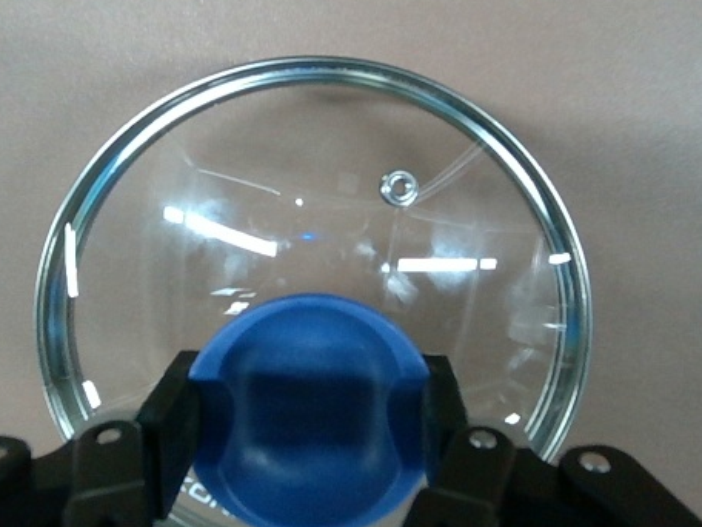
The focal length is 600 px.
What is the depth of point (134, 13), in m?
0.230
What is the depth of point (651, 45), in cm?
22.8
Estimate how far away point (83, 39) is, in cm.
23.2
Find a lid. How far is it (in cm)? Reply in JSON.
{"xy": [280, 177], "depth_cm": 20.7}
